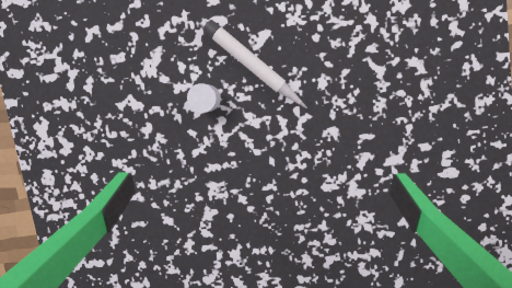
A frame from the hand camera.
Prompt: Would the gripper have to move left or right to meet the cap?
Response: Left

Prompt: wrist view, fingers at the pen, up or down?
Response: Up

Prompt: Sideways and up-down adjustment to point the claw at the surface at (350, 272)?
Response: Right 6.8cm, then down 13.2cm

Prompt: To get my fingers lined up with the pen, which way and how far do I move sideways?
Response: Left 1.0cm

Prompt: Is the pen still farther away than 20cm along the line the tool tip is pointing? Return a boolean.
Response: False

